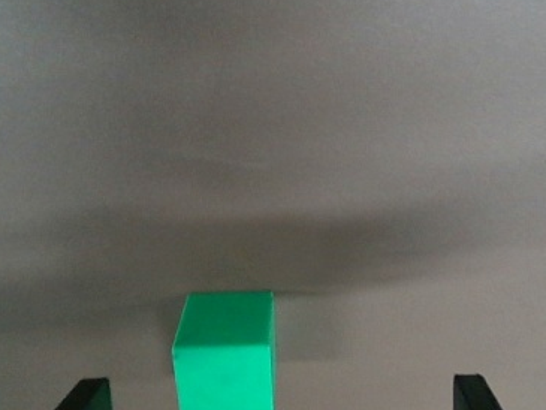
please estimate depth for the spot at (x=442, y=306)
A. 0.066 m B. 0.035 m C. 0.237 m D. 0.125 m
C
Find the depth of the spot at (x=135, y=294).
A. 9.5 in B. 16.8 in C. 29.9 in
A
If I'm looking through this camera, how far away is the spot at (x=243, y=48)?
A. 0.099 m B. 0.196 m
B
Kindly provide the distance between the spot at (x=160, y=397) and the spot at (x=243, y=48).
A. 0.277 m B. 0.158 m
B
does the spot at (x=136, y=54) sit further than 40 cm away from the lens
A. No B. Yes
A
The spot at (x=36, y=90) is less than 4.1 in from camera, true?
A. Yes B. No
B
